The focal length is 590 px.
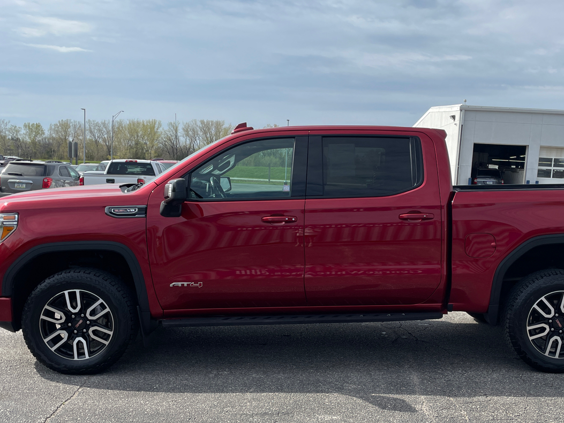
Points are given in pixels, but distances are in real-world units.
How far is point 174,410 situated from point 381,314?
1787 mm

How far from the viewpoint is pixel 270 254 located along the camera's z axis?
4.65 metres

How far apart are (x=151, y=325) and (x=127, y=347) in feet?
0.81

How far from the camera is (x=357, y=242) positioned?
15.2 feet

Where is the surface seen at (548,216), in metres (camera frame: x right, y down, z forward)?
(2.13, 0.04, 4.59)

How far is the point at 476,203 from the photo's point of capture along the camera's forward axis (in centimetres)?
463

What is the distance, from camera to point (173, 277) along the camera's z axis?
471 centimetres

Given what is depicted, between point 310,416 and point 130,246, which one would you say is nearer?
point 310,416

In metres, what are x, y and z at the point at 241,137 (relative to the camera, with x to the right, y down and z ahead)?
(-0.32, -0.59, 4.87)

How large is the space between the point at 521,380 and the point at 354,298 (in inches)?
58.1

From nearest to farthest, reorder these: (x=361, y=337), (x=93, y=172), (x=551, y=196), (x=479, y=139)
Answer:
(x=551, y=196) < (x=361, y=337) < (x=93, y=172) < (x=479, y=139)

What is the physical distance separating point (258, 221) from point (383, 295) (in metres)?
1.17

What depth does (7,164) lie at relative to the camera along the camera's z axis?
20.0 m

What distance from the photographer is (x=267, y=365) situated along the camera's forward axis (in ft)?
16.3

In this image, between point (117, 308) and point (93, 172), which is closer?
point (117, 308)

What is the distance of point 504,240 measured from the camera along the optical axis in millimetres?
4614

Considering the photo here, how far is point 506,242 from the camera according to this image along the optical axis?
461cm

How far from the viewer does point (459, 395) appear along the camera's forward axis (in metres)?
4.23

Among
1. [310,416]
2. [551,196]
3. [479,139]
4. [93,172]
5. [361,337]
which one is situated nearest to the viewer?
[310,416]

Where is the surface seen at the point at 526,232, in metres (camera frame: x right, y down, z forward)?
(1.95, 0.17, 4.60)

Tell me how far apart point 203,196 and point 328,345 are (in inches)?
74.2

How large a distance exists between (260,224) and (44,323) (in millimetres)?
1868
